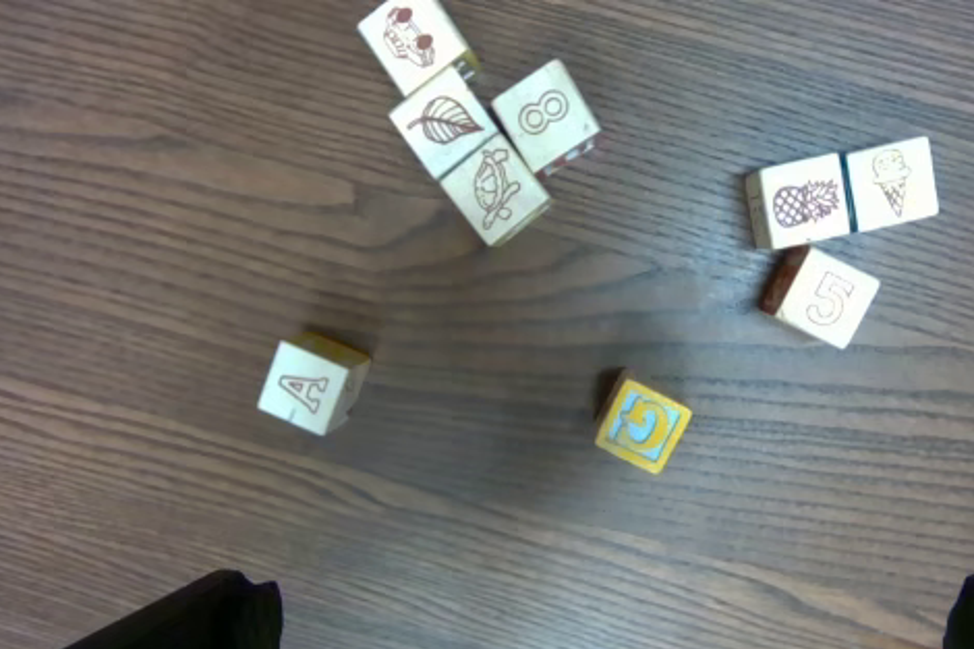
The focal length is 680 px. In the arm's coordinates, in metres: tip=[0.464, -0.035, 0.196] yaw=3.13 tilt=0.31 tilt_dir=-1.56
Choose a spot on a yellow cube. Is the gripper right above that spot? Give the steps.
Yellow cube: at (647, 417)
Spot straight below the gripper: (588, 384)
Error right in the picture ≈ 0.023 m
Error up in the picture ≈ -0.008 m
Picture right, in the arm's axes = (cos(yaw), sin(yaw)) = (cos(3.13), sin(3.13)) = (-1.000, 0.012)
Picture up, in the arm's axes = (-sin(yaw), cos(yaw)) = (-0.012, -1.000)
Move = error right · picture right + error up · picture up = 0.023 · (-1.000, 0.012) + (-0.008) · (-0.012, -1.000) = (-0.023, 0.008) m
Target = tip + move = (0.464, -0.035) + (-0.023, 0.008) = (0.441, -0.027) m
Distance to move = √((-0.023)² + 0.008²) = 0.024 m
Lined up (within 0.02 m)? 0.024 ≥ 0.02, so no
